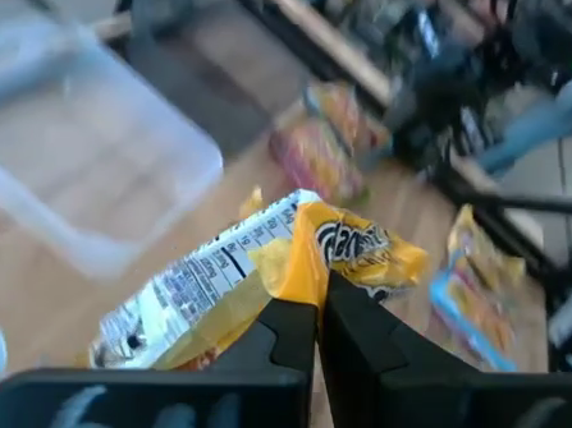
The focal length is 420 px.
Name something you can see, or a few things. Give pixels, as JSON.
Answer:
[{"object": "packet", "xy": [255, 284]}]

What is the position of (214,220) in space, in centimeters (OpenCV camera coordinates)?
(-7.5, 0.7, 43.2)

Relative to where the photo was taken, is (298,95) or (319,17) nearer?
(298,95)

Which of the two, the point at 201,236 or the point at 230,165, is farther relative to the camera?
the point at 230,165

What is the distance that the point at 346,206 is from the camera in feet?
1.773

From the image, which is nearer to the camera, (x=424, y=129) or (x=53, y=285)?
(x=53, y=285)

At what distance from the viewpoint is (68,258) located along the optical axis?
334 mm

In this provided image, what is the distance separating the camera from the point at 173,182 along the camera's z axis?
0.429 metres

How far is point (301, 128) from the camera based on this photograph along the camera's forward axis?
53.8cm

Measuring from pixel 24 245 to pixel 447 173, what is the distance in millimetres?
628

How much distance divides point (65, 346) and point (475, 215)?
639 millimetres

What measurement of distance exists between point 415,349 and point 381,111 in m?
0.694

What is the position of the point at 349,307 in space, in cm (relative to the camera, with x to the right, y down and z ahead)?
(1.3, 1.8, 8.1)

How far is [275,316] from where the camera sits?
7.6 centimetres

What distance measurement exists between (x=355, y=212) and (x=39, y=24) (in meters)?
0.403

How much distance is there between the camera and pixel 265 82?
23.84 inches

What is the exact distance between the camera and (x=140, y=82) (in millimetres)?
360

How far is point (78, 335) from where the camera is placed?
31.0cm
